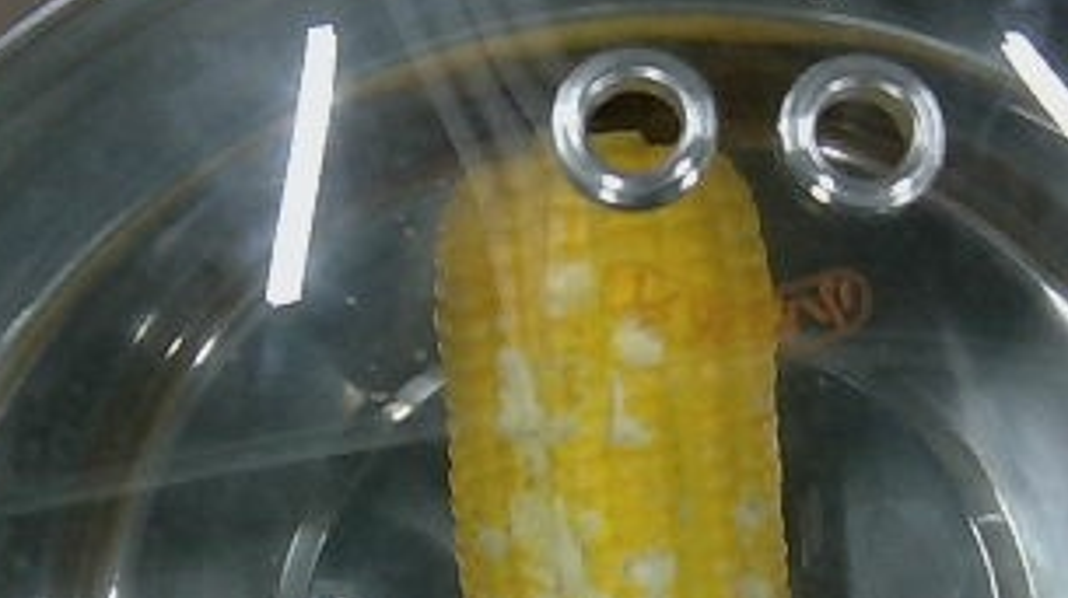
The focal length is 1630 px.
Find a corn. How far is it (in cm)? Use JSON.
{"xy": [611, 337], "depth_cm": 22.1}
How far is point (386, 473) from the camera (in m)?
0.278
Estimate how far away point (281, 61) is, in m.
0.195
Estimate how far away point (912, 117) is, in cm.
20.5
